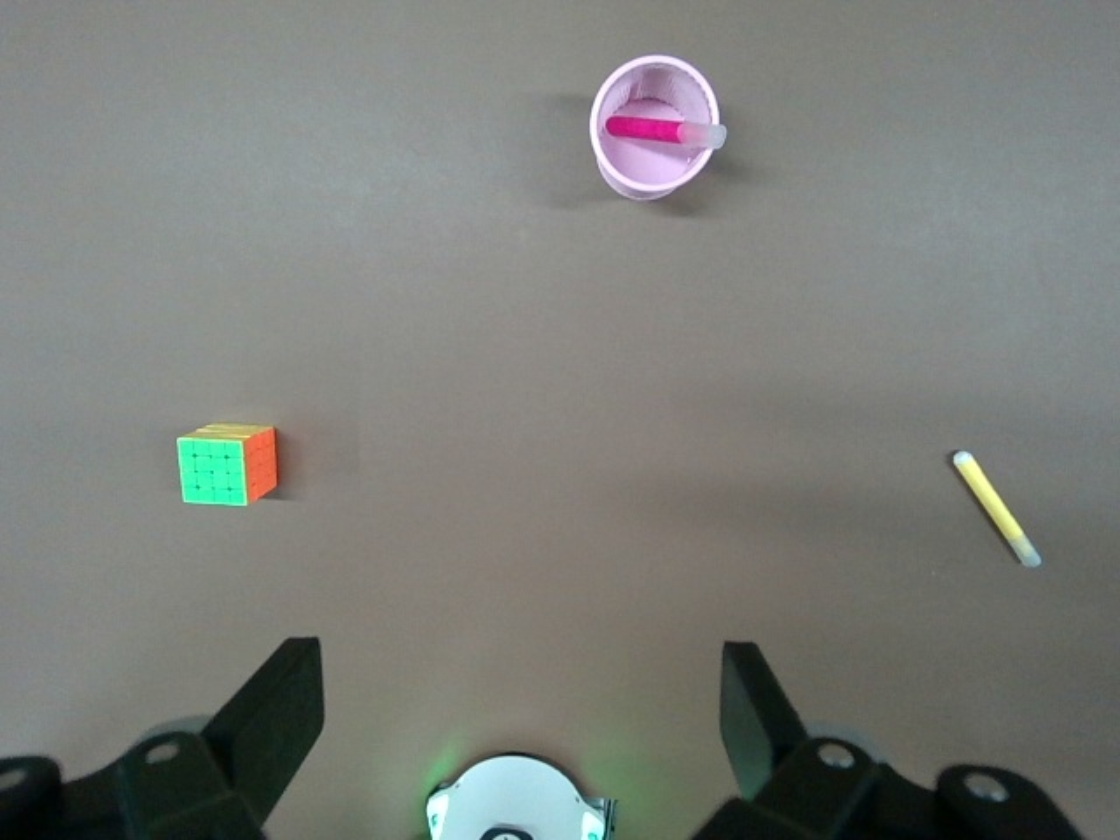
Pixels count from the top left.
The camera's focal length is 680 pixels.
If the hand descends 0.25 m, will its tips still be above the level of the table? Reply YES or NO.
YES

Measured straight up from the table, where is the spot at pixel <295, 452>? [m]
0.000 m

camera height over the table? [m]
0.609 m

